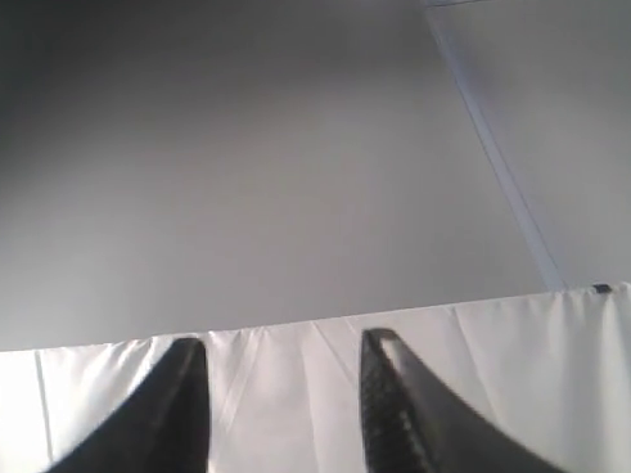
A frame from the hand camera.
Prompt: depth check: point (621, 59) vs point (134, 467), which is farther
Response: point (621, 59)

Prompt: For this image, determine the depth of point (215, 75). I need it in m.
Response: 1.42 meters

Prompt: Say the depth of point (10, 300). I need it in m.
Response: 1.09 meters

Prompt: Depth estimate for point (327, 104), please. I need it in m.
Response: 1.33 meters

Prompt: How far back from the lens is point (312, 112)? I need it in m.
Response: 1.32 meters

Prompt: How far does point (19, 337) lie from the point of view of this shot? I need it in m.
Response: 1.04 meters

